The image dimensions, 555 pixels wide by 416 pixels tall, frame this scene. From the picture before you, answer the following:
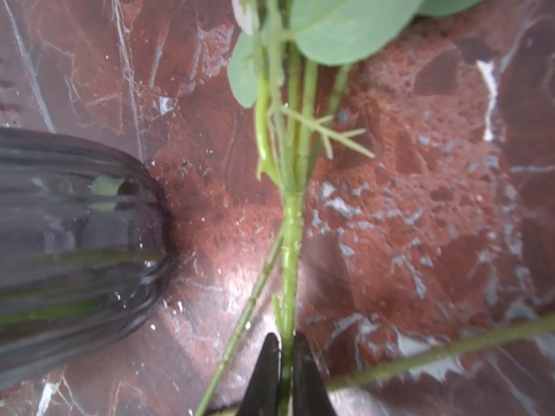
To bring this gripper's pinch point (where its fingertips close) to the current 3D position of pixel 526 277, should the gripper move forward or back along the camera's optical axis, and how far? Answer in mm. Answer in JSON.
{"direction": "back", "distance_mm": 17}

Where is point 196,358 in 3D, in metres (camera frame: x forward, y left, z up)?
(0.129, 0.045, -0.078)

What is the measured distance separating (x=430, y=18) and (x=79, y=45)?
22.3 centimetres

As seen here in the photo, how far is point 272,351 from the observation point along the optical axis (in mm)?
81

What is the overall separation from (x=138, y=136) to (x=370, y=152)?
13.7 cm

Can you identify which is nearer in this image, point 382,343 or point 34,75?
point 382,343

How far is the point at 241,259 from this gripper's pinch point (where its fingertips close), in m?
0.041

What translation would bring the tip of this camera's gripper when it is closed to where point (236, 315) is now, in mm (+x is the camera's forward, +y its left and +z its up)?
(25, 22, 0)

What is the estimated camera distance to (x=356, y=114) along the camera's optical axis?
0.323 feet

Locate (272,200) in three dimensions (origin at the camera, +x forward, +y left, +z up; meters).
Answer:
(0.113, 0.002, 0.003)

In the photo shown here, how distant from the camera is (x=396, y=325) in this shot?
9.1cm

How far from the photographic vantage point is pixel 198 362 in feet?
0.421

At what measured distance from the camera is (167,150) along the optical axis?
0.458 ft

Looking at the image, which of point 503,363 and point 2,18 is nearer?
point 503,363

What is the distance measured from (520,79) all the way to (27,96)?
32.1 centimetres

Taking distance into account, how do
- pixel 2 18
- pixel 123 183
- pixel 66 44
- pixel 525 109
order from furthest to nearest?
pixel 2 18 → pixel 66 44 → pixel 123 183 → pixel 525 109

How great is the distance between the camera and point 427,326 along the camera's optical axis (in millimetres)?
87

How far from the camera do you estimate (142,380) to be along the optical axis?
0.145 meters

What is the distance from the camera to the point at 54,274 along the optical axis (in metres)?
0.091

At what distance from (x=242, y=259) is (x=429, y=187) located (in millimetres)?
88

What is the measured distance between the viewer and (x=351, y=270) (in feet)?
0.322

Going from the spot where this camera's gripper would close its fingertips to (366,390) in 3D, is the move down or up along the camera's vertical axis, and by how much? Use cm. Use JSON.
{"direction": "down", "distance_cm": 1.9}

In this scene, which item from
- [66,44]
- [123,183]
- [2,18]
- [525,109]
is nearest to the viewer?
[525,109]

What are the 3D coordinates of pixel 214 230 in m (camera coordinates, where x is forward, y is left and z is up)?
(0.126, 0.033, -0.011)

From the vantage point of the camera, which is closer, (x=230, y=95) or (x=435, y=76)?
(x=435, y=76)

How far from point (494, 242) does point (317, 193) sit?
65mm

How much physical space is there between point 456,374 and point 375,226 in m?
0.057
